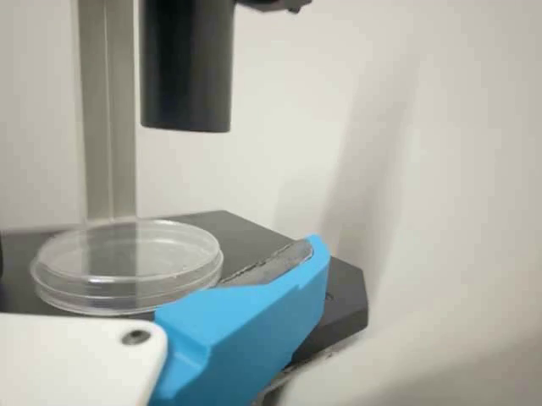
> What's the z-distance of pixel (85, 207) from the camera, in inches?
Approximately 13.1 in.
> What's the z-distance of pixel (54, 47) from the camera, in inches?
I'd estimate 31.3 in.
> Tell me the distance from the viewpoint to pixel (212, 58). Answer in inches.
The depth is 7.2 in.
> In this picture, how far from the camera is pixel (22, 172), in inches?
Looks like 34.0 in.
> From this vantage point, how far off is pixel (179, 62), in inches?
That's 7.0 in.
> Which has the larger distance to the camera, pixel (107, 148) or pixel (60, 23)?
Pixel (60, 23) is deeper.
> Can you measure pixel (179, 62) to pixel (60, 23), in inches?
Best guess: 31.0 in.
